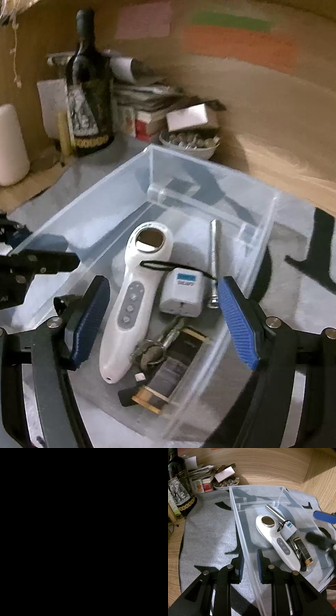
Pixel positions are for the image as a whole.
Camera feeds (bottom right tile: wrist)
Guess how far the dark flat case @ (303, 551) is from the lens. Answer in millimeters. Roughly 148 mm from the viewpoint.
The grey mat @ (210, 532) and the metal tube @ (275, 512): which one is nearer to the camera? The nearer one is the grey mat.
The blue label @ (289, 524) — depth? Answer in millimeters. Depth: 160 mm.
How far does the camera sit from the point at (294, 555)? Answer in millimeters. Somewhere near 138 mm.
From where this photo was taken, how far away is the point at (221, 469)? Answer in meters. The depth is 0.204 m.
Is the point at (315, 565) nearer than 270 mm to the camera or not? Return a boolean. true
